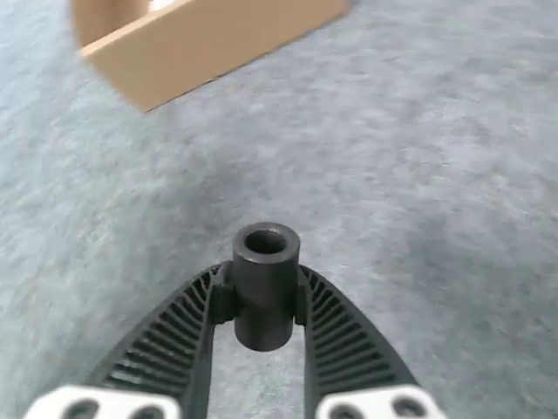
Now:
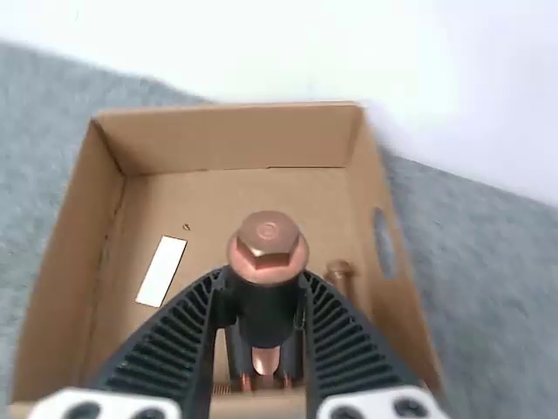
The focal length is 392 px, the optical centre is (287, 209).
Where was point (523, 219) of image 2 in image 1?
out of view
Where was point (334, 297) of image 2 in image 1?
on the gripper
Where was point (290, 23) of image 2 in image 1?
out of view
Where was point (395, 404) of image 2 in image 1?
on the gripper
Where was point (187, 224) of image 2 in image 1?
out of view
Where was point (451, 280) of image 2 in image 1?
out of view
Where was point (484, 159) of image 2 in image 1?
out of view
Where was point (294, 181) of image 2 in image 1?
out of view
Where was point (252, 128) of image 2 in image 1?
out of view
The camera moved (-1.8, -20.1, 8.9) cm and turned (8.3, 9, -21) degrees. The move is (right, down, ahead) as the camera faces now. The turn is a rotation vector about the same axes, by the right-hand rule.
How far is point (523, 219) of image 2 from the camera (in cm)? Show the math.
Match in image 1: out of view, so can't triangulate
Depth ~ 31.2 cm
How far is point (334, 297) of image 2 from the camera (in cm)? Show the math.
Match in image 1: it moves with the camera, so can't triangulate
Depth ~ 10.9 cm
